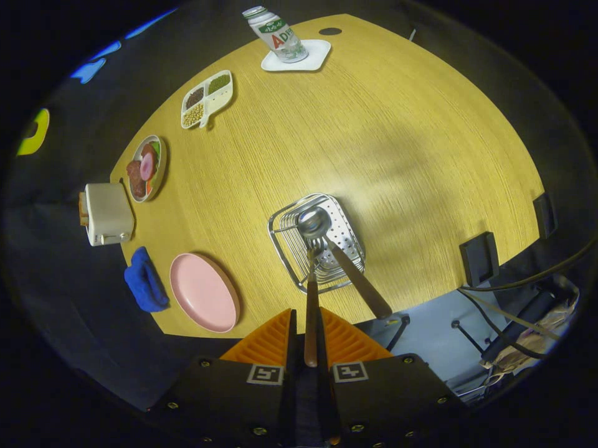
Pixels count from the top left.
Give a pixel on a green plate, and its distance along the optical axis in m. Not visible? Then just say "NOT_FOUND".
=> NOT_FOUND
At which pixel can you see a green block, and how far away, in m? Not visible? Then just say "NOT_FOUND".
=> NOT_FOUND
